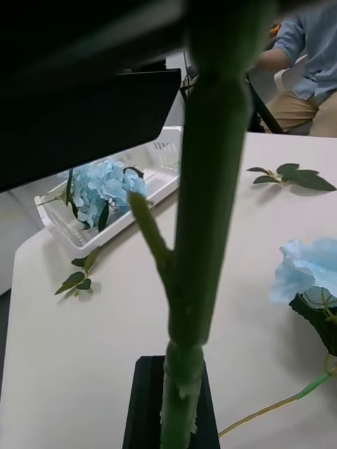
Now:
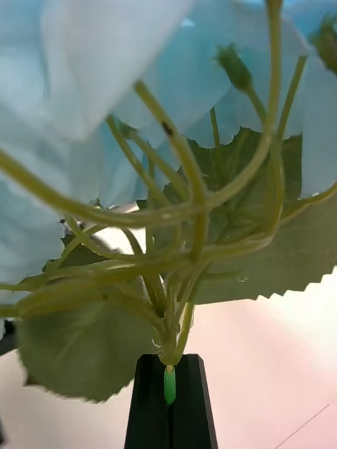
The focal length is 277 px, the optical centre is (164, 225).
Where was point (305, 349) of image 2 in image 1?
out of view
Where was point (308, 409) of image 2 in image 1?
out of view
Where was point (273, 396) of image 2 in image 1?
out of view
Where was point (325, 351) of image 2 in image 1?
out of view
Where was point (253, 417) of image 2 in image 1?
out of view
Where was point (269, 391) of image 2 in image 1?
out of view
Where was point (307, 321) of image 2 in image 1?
out of view
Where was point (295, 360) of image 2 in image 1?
out of view
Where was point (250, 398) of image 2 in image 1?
out of view
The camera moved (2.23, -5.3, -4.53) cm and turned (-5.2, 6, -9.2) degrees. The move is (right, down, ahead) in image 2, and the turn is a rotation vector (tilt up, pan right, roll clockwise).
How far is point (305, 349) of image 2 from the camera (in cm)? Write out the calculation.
Match in image 1: out of view, so can't triangulate
Depth ~ 31.8 cm
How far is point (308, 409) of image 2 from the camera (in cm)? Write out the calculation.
Match in image 1: out of view, so can't triangulate
Depth ~ 27.5 cm
